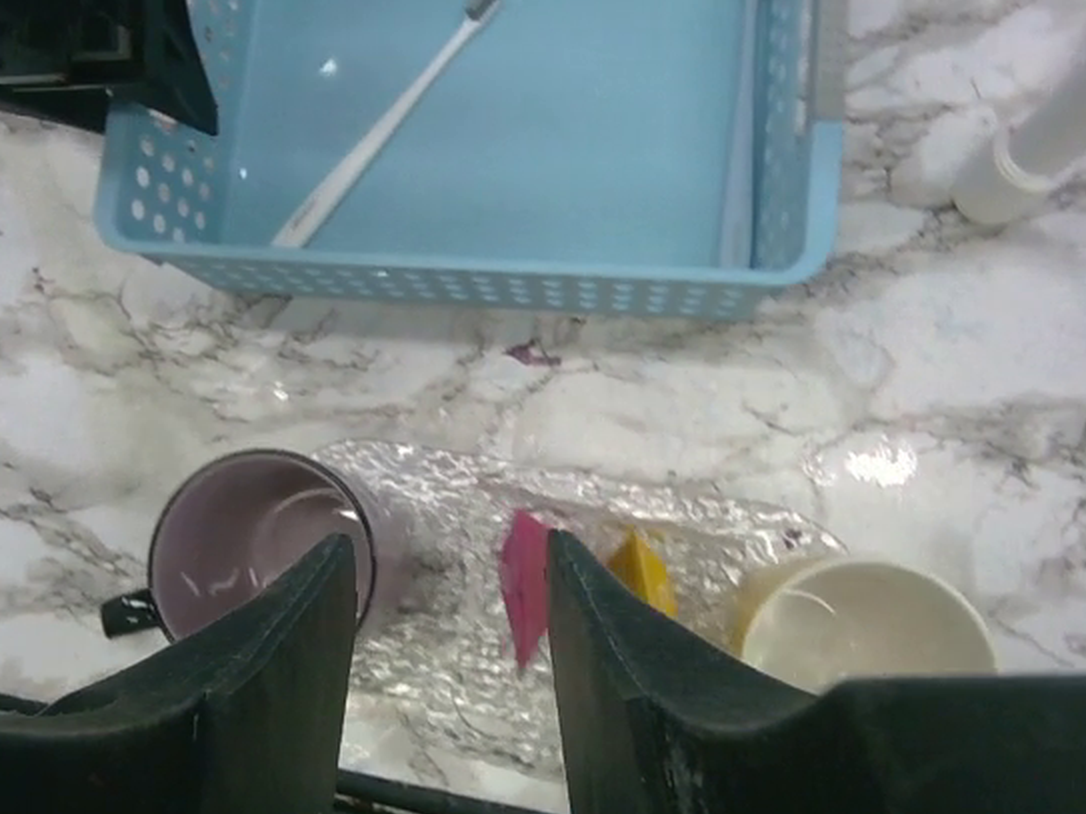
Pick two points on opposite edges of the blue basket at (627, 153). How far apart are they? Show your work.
True size ≈ 29.6 cm
Edges: (107, 142), (841, 142)
Size in the image = 841 − 107 = 734 px
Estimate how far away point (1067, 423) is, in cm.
34.5
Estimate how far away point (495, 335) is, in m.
0.383
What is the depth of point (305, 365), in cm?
39.4
